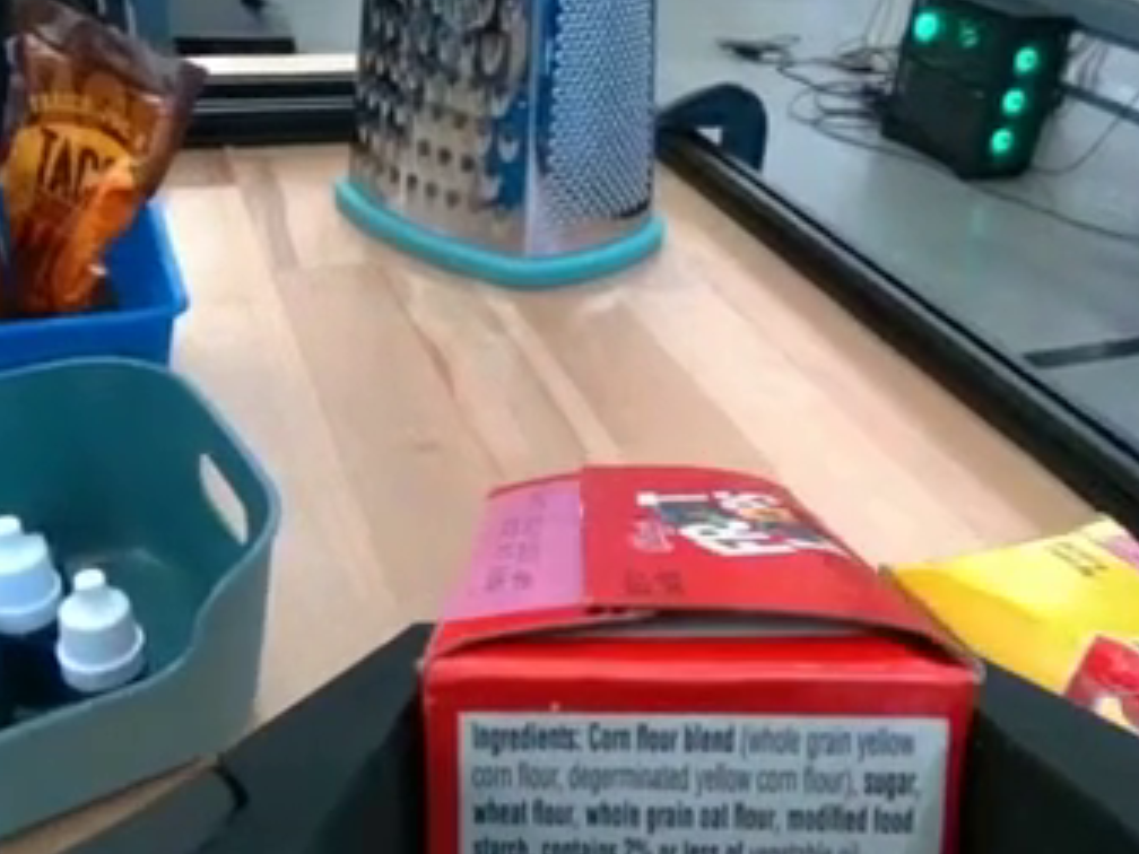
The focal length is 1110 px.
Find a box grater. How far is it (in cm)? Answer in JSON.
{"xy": [500, 177], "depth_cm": 47.8}
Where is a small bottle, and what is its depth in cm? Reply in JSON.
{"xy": [100, 632], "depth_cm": 23.2}
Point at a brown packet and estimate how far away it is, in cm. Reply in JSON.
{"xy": [100, 103], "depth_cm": 34.2}
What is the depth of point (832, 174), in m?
3.326
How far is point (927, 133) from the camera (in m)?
3.505
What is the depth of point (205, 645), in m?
0.226
